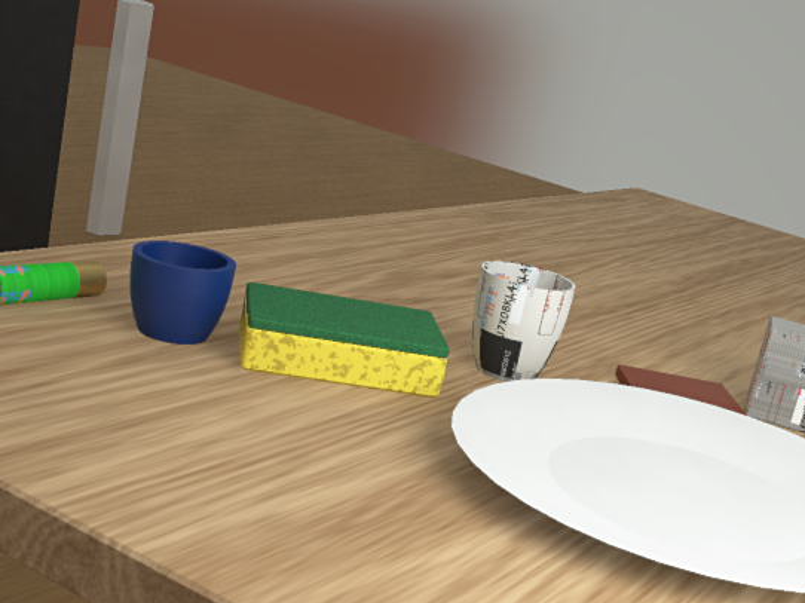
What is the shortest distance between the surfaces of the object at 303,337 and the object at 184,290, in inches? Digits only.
0.4
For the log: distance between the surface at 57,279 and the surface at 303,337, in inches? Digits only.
5.8
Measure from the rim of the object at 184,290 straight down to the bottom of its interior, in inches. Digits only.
1.7
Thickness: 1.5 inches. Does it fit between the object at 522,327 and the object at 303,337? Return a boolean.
False
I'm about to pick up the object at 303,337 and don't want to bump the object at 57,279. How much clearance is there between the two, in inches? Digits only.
3.1
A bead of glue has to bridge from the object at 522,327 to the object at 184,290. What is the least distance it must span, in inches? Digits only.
5.7
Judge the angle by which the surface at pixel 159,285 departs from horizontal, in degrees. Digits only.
86
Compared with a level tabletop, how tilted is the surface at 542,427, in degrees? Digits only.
18
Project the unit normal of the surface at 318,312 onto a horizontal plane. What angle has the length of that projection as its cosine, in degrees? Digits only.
90
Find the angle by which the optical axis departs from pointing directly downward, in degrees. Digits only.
75
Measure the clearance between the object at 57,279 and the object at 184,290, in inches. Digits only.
1.2
